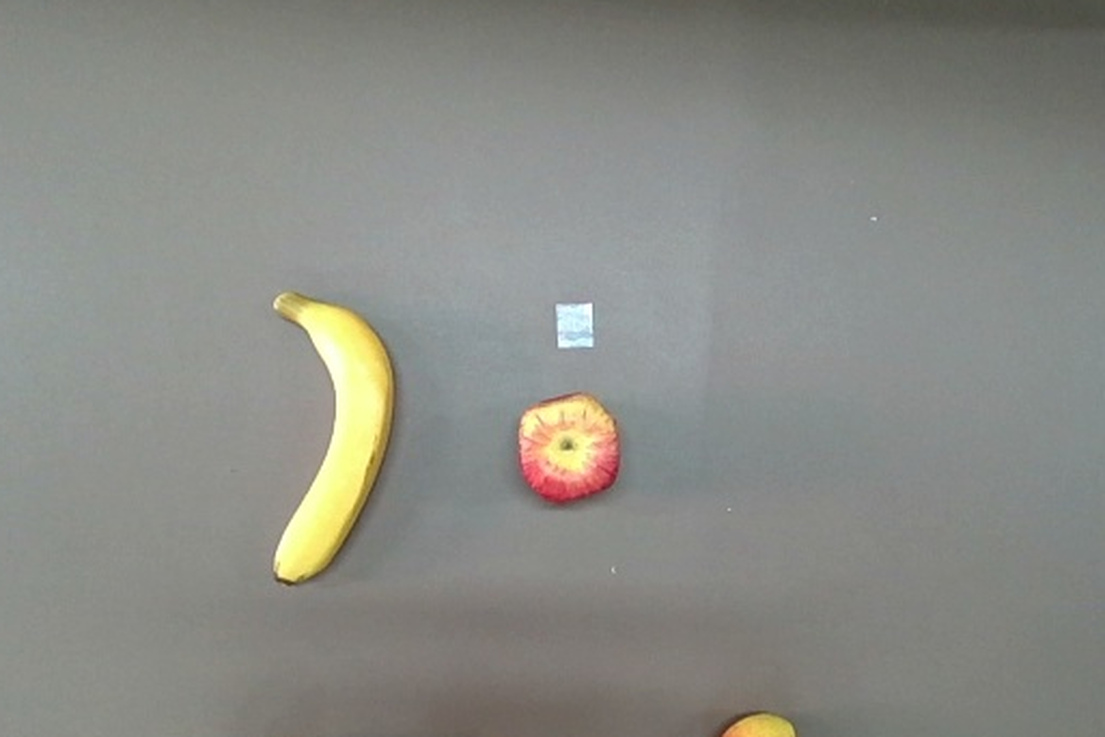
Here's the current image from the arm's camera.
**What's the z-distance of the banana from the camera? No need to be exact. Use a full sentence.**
The camera is separated from the banana by 53 cm.

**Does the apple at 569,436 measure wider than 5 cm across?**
yes

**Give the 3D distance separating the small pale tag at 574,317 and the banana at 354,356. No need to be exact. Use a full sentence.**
Taking depth into account, the small pale tag at 574,317 and the banana at 354,356 are 15 cm apart.

